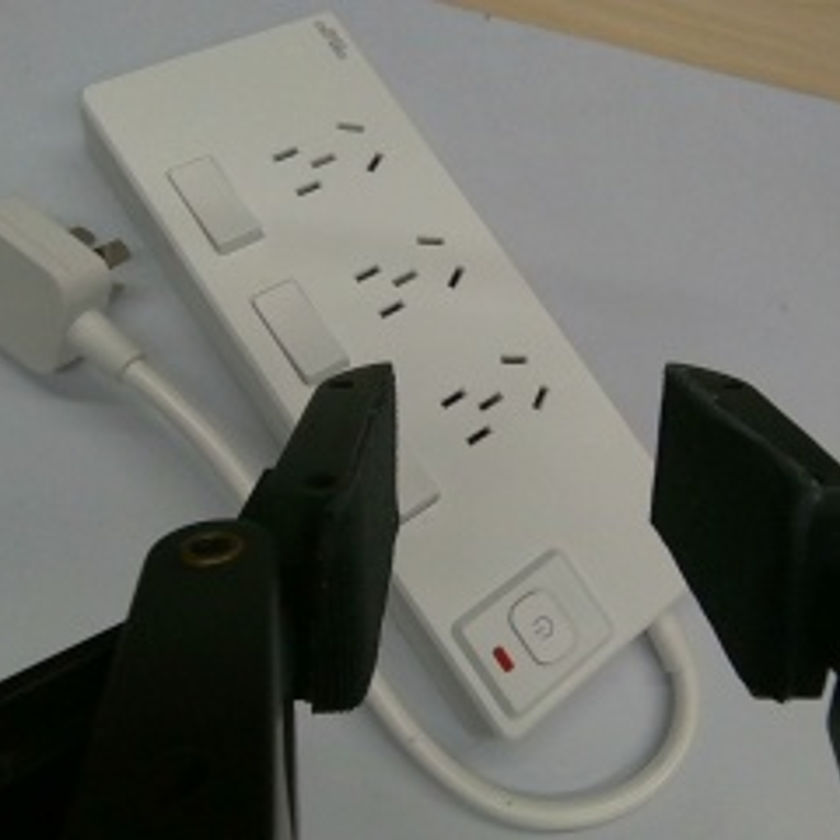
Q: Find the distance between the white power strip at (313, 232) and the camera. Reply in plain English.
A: Around 21.9 centimetres.
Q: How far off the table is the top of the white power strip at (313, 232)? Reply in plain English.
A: It reaches 2.6 centimetres.
